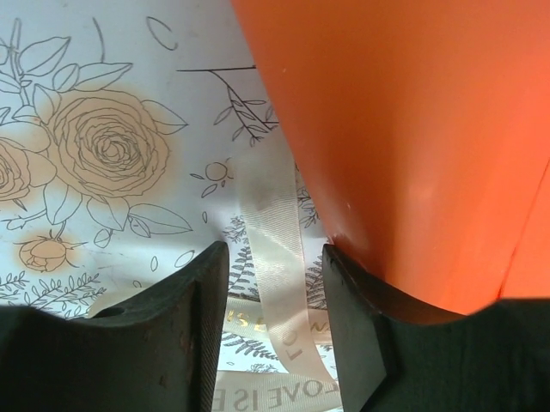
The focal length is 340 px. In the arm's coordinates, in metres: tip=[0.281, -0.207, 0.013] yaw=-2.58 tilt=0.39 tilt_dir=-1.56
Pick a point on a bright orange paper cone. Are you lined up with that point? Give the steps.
Bright orange paper cone: at (411, 105)
Going straight down, the gripper lands at: (272, 241)
Gap right in the image ~ 0.049 m
Gap up in the image ~ 0.061 m
Image right, in the arm's axes = (cos(yaw), sin(yaw)) = (cos(-2.58), sin(-2.58)) = (-0.846, -0.533)
Image up, in the arm's axes = (-sin(yaw), cos(yaw)) = (0.533, -0.846)
Move = gap right * image right + gap up * image up = 0.049 * (-0.846, -0.533) + 0.061 * (0.533, -0.846) = (-0.009, -0.078) m
Target = tip + move = (0.281, -0.207) + (-0.009, -0.078) = (0.272, -0.285) m
Length of the move = sqrt((-0.009)**2 + (-0.078)**2) = 0.079 m
Lined up (within 0.02 m)? 0.079 >= 0.02, so no
